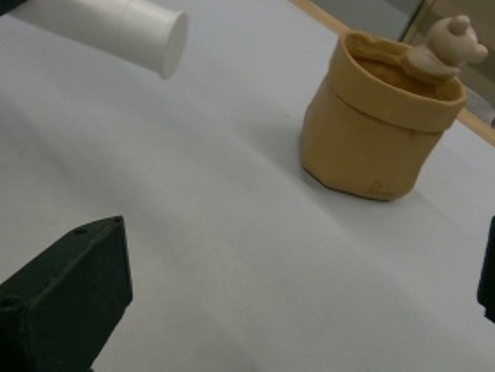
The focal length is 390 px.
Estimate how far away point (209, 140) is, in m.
0.235
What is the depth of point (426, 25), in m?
1.250
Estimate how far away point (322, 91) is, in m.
0.220
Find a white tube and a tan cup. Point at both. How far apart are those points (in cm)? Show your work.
White tube: at (112, 22), depth ≈ 13.8 cm
Tan cup: at (380, 112), depth ≈ 19.5 cm
Gap across the image ≈ 11.5 cm
Depth gap = 19.5 - 13.8 = 5.7 cm
Straight-line distance = sqrt(gap across the image^2 + depth gap^2) = sqrt(11.5^2 + 5.7^2) = 12.8 cm
